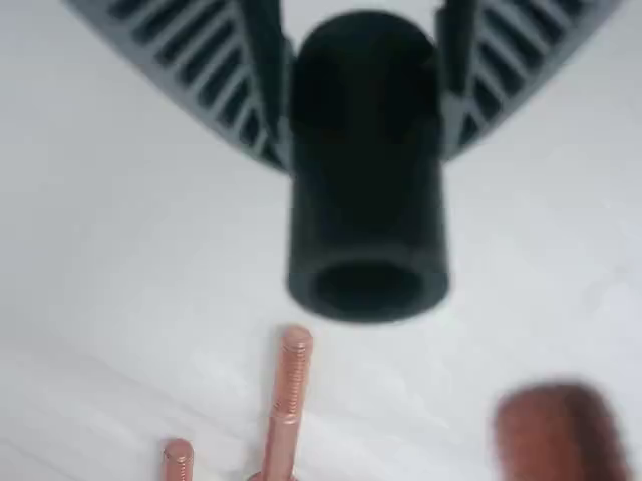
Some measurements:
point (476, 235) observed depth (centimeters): 22.6
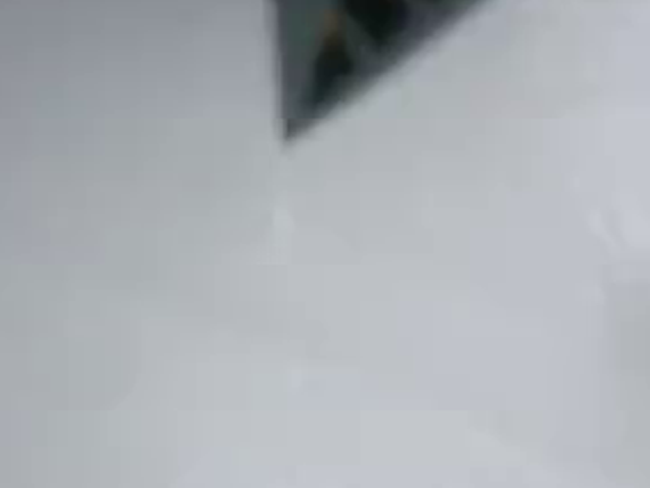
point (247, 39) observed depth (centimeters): 20.4
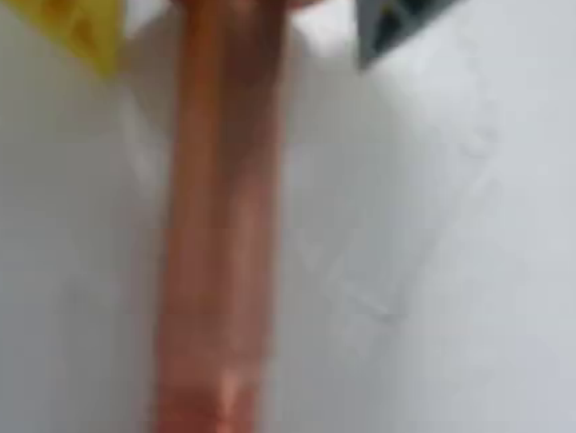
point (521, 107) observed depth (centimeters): 11.1
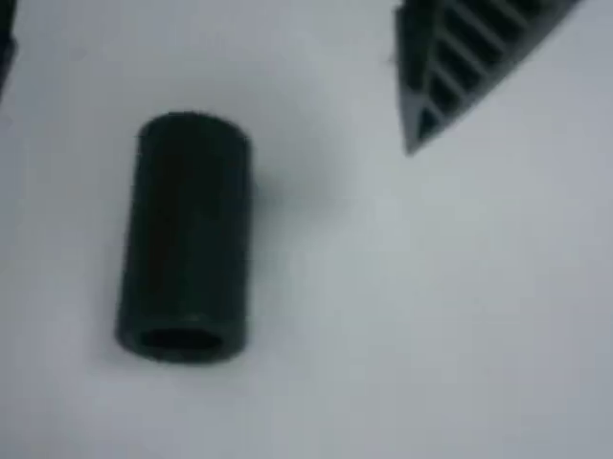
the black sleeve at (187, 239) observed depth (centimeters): 11.4
